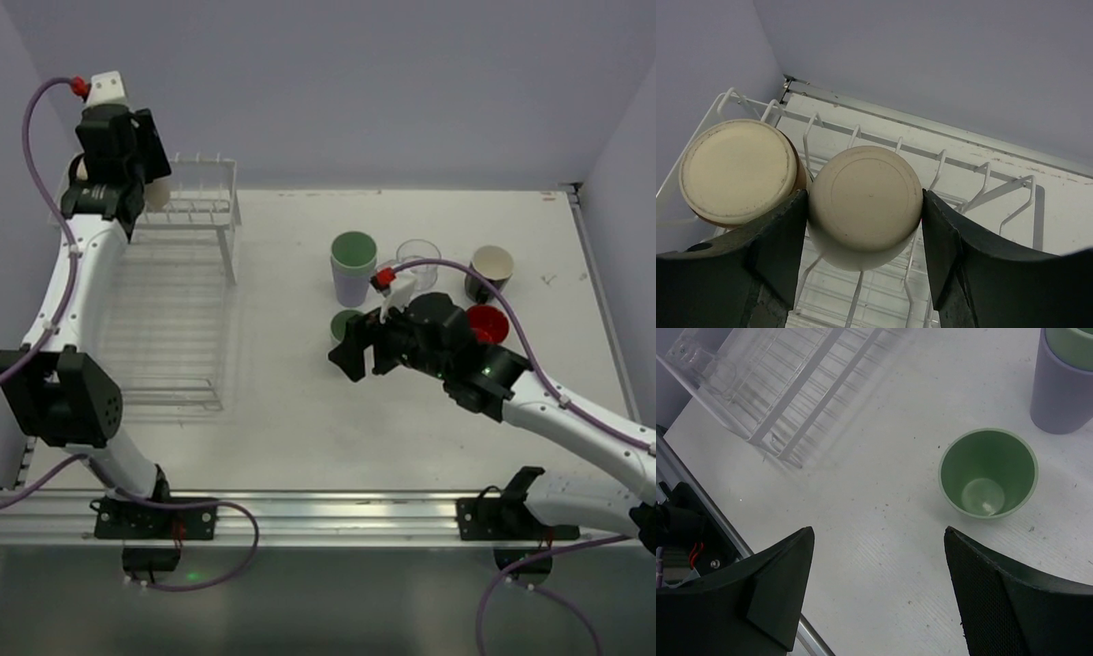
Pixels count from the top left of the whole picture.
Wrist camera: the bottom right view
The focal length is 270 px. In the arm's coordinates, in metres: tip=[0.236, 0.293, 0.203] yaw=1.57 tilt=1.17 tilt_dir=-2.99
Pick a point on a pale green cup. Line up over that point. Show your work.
Pale green cup: at (989, 472)
Where the gripper would land: (933, 550)
Error right in the picture: about 0.070 m
Error up in the picture: about 0.082 m
Picture right, in the arm's axes = (cos(yaw), sin(yaw)) = (cos(1.57), sin(1.57)) = (0.001, 1.000)
Picture up, in the arm's axes = (-sin(yaw), cos(yaw)) = (-1.000, 0.001)
Move = error right * picture right + error up * picture up = 0.070 * (0.001, 1.000) + 0.082 * (-1.000, 0.001) = (-0.082, 0.070) m
Target = tip + move = (0.236, 0.293) + (-0.082, 0.070) = (0.154, 0.363) m
Length of the move = sqrt((-0.082)^2 + 0.070^2) = 0.108 m
Already lined up (within 0.02 m)? 0.108 >= 0.02, so no
